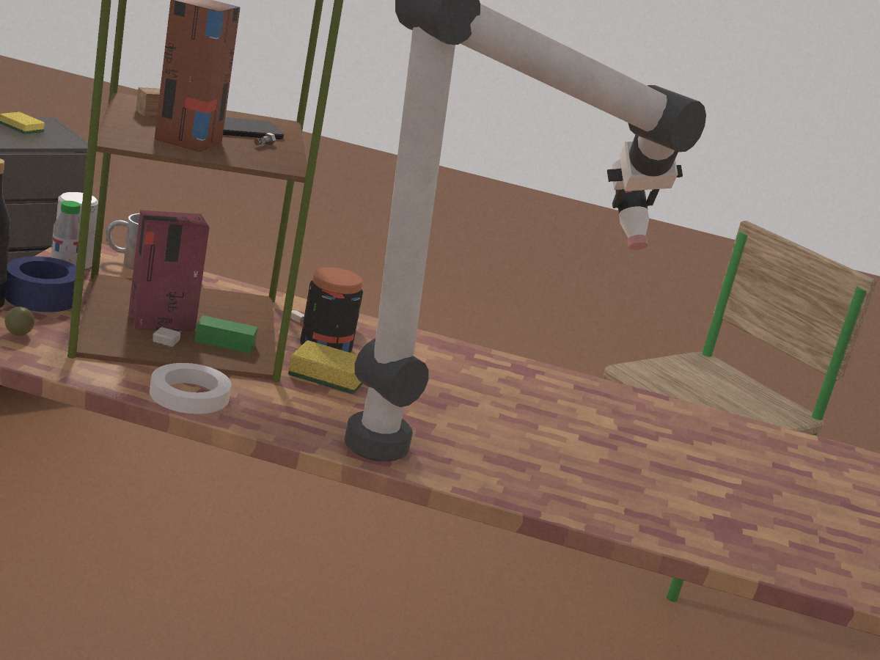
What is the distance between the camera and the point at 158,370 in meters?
1.82

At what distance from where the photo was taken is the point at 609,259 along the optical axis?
18.701ft

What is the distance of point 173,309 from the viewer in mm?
1980

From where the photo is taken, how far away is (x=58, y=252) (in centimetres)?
207.8

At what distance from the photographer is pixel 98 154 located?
562.3 cm

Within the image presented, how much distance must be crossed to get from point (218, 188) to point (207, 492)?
255.4 cm

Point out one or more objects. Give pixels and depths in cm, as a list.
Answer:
- bolt [265,139]: 190.5 cm

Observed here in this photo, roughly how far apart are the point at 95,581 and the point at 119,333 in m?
1.02

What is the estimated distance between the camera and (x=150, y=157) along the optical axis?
5.764ft

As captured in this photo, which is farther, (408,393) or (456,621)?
(456,621)

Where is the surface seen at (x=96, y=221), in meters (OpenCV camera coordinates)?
(-0.573, -0.180, 2.105)

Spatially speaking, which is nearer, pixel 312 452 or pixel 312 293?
pixel 312 452

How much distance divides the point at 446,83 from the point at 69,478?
195.1 centimetres

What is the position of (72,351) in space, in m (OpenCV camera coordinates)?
(-0.539, 0.032, 1.849)

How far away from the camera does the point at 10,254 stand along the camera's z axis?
10.950 feet

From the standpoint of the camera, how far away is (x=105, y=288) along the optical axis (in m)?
2.09

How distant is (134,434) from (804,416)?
176.5 cm

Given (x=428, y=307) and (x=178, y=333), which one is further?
(x=428, y=307)
